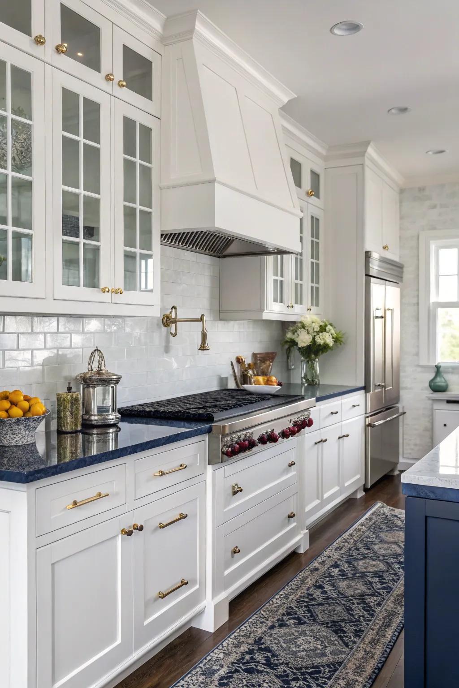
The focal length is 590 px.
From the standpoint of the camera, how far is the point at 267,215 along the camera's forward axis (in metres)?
3.46

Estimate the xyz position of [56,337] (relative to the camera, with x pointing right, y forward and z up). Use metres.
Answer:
(-0.79, 2.66, 0.03)

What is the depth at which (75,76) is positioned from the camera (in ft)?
7.85

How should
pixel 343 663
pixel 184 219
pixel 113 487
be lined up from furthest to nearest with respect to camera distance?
pixel 184 219, pixel 343 663, pixel 113 487

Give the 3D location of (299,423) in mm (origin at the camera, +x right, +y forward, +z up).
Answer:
(410, 3441, -468)

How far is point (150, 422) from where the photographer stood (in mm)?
2707

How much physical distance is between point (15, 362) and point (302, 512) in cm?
207

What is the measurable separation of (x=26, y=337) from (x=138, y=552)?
1.01m

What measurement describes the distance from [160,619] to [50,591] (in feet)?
2.31

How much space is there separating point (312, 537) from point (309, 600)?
3.15 ft

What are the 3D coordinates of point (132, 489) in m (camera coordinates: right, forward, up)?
(-0.36, 2.19, -0.54)

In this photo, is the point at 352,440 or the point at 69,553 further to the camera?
the point at 352,440

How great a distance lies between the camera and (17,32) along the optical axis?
211 centimetres

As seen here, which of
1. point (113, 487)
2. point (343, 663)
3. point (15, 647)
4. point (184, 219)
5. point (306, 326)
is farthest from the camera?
point (306, 326)

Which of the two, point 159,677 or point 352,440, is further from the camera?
point 352,440

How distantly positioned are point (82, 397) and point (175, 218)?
1.02m

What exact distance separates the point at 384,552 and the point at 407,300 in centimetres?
307

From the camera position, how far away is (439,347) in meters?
5.93

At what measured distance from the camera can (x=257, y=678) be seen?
92.0 inches

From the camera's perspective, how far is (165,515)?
238 centimetres

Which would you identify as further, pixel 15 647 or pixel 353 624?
pixel 353 624

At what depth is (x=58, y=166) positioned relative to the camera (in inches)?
90.2

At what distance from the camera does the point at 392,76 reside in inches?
141
